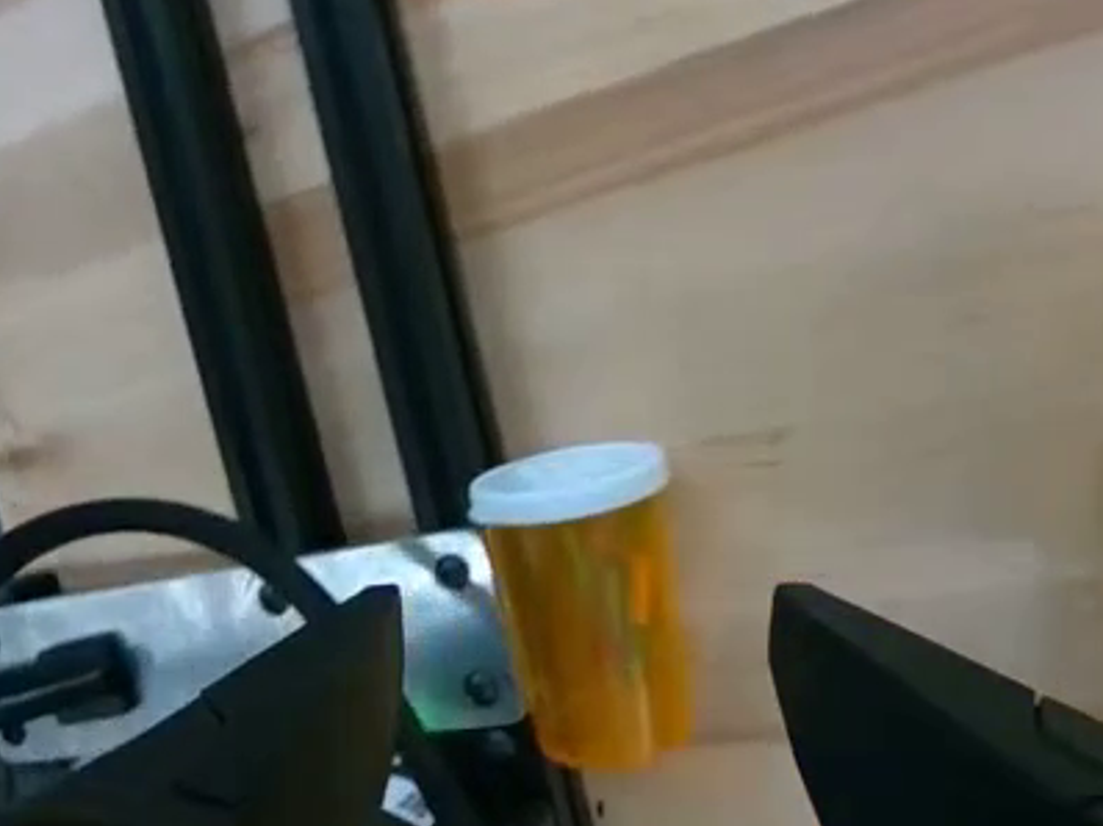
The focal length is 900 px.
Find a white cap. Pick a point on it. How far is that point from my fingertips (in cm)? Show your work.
Where the fingertips would meet: at (592, 617), depth: about 11.0 cm
White cap: at (566, 483), depth: about 19.2 cm
Ahead = object depth - fingertip depth = 19.2 - 11.0 = 8.2 cm
Right of the fingertips: about 0.2 cm
Down from the fingertips: about -1.4 cm
Straight-line distance = sqrt(ahead^2 + right^2 + down^2) = sqrt(8.2^2 + 0.2^2 + (-1.4)^2) = 8.3 cm
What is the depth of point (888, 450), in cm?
20.5
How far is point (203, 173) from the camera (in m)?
0.238
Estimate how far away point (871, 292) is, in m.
0.201
